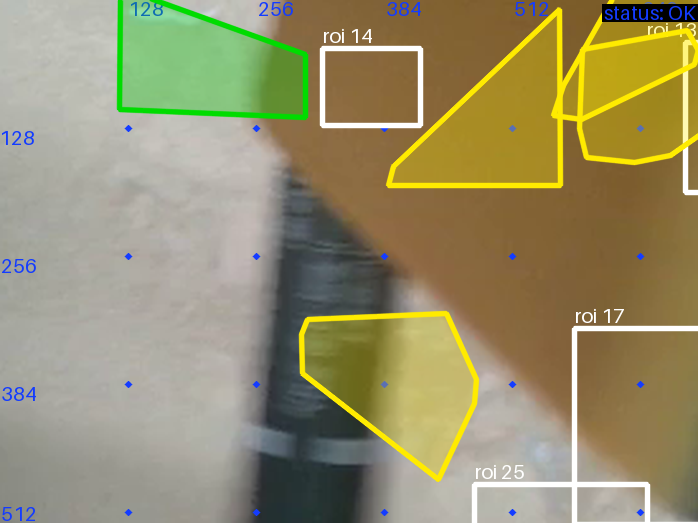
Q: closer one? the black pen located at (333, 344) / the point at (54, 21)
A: the black pen located at (333, 344)
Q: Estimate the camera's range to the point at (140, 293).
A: 23.9 cm
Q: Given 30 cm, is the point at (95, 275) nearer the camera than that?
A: yes
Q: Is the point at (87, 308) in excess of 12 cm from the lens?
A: yes
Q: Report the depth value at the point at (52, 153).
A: 22.4 cm
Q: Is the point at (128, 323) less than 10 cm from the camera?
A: no
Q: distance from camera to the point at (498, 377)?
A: 29.2 cm
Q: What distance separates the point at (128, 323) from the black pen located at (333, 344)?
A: 18.2 cm
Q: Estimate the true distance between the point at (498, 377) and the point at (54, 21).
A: 15.7 cm
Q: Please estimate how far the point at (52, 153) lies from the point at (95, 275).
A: 3.0 cm
